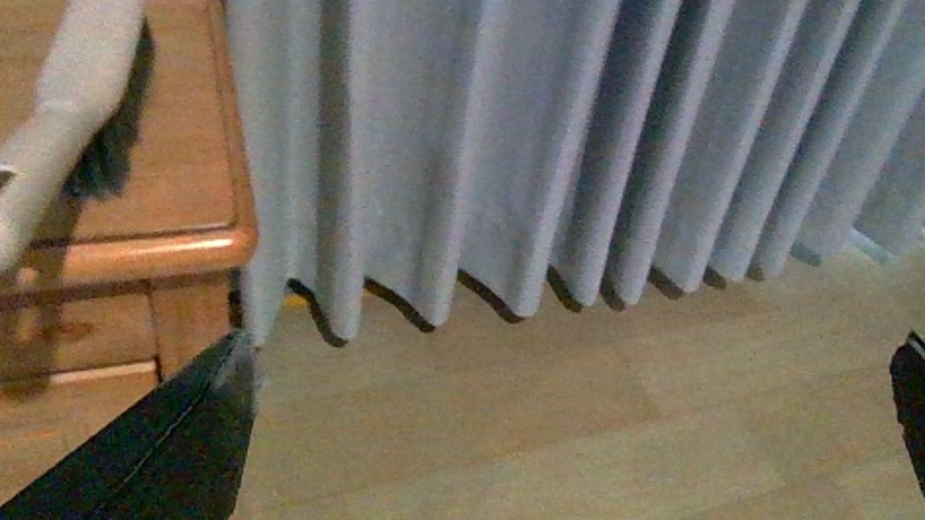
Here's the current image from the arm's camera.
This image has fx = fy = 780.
(1) If the brush @ column 69, row 148 were dragged vertically to the bottom of the photo, would the bottom-left quarter contain it?
A. no
B. yes
Solution: B.
(2) If something struck the brush @ column 69, row 148 on its left as seen in the photo, would the brush @ column 69, row 148 move toward the edge or the middle of the frame?
A. the middle
B. the edge
Solution: A.
(3) To drag the light wooden nightstand @ column 0, row 371 away from the centre of the photo, which way should it be pulled, left or right?
A. right
B. left
Solution: B.
(4) If you spun the picture half a turn, which of the brush @ column 69, row 148 or the light wooden nightstand @ column 0, row 371 would sit lower in the frame?
A. the light wooden nightstand
B. the brush
Solution: B.
